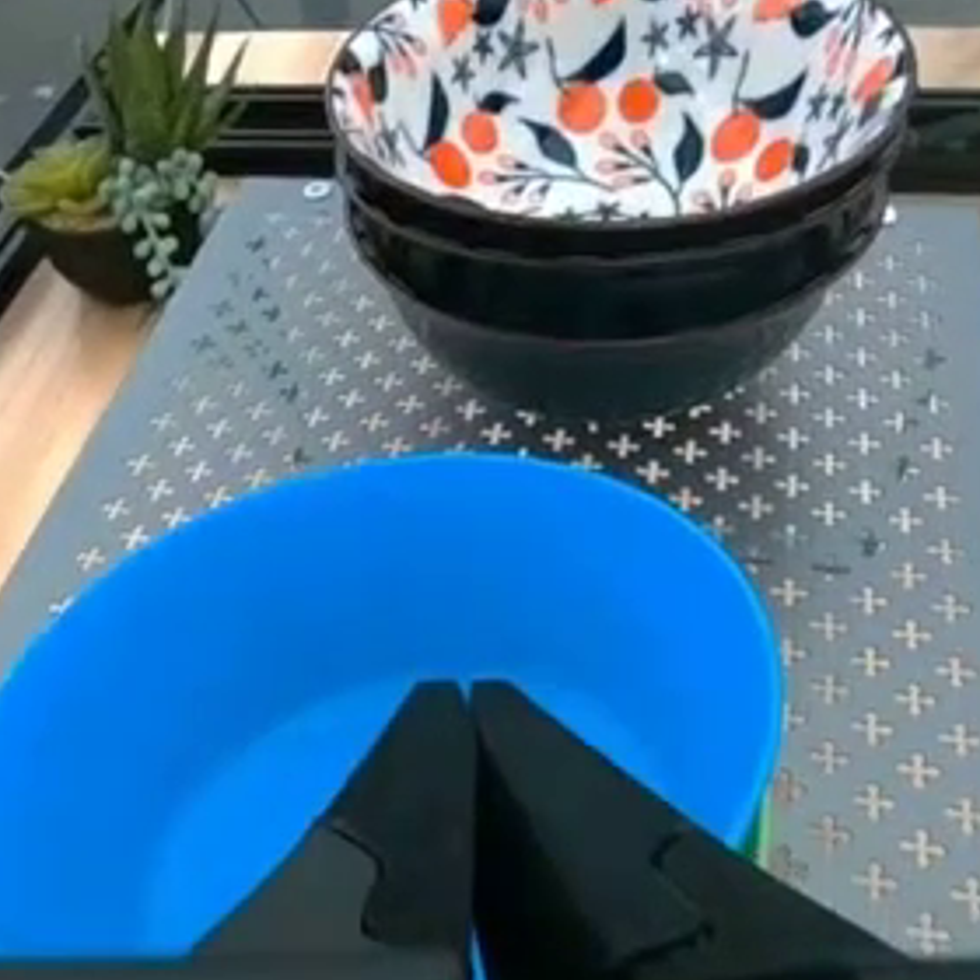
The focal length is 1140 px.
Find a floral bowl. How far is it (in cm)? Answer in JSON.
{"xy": [621, 96], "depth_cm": 28.9}
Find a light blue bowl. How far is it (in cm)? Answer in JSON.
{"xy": [194, 708], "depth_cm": 20.1}
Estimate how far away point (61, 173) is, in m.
0.561
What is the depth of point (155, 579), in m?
0.198
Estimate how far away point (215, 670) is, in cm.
20.3
